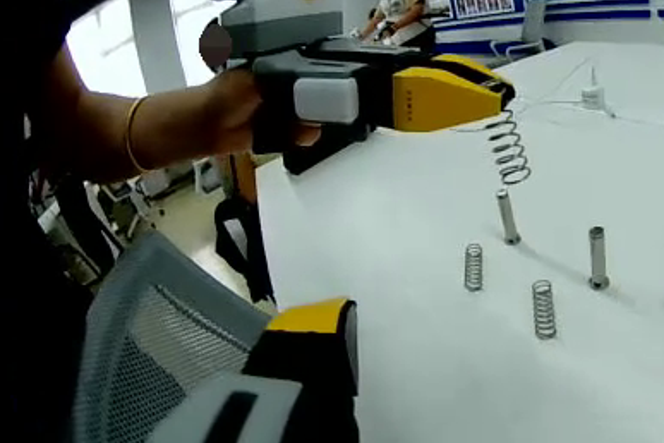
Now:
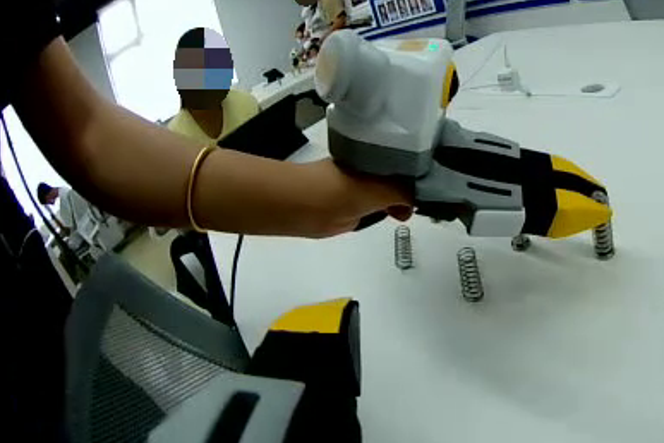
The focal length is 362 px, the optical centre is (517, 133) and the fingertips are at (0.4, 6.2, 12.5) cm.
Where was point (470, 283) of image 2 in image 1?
[543, 316]
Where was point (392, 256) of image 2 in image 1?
[460, 274]
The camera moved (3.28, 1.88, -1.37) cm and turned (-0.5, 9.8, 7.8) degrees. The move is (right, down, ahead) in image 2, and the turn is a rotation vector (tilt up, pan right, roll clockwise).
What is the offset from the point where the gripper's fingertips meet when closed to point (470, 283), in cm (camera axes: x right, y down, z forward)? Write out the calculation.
Same point in image 1: (543, 316)
Lens distortion: too large to triangulate
Depth by eye: about 26.2 cm
Right of the camera: about -3.7 cm
Down from the camera: about 11.6 cm
From the fingertips = (right, down, depth) - fingertips = (-3.7, 11.6, 26.2) - (0.4, 6.2, 12.5) = (-4.1, 5.4, 13.7) cm
Is that point where the fingertips would close? no
